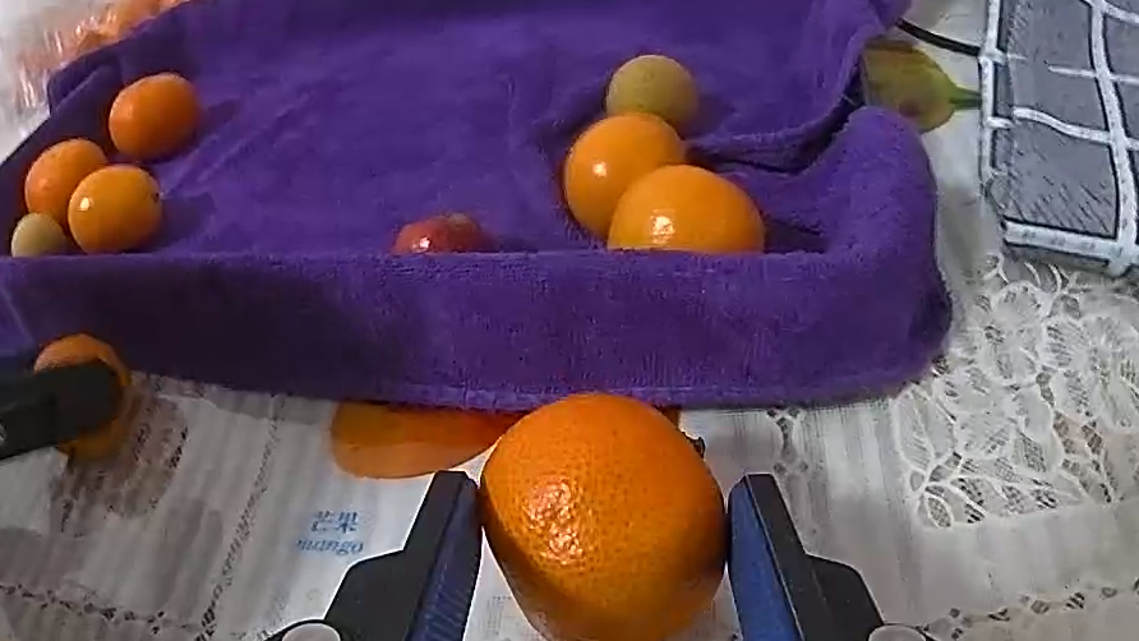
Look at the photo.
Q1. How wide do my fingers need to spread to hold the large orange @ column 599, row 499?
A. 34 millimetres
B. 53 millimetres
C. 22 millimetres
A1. A

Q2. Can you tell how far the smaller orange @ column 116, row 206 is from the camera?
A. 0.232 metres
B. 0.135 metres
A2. A

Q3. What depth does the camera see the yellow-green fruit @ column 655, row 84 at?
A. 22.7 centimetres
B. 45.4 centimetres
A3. A

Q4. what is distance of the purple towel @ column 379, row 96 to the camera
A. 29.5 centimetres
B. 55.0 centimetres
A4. A

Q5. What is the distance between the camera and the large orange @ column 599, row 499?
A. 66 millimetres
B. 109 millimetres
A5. B

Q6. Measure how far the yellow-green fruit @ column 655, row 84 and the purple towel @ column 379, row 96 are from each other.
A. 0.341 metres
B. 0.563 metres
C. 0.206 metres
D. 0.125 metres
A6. D

